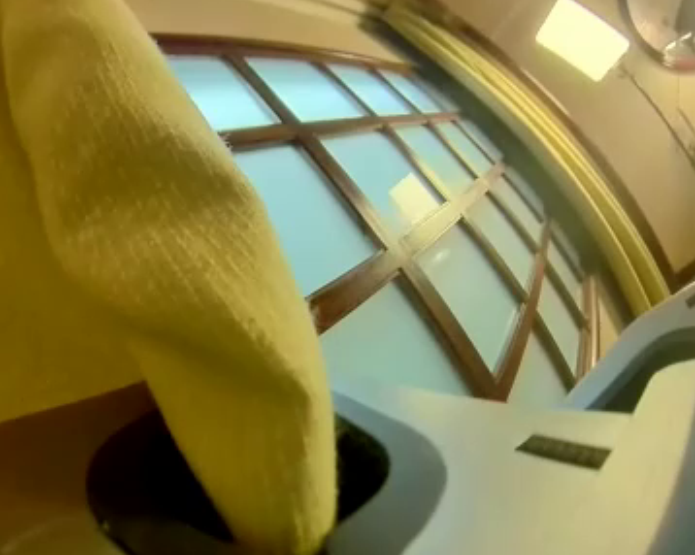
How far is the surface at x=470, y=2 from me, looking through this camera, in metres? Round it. 1.53 m
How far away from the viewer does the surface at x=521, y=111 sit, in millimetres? 1148 mm
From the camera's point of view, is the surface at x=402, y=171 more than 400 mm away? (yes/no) Yes
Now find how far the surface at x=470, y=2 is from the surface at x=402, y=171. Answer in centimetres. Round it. 204 cm
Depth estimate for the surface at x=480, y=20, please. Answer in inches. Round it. 62 in
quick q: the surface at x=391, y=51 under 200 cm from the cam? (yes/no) Yes
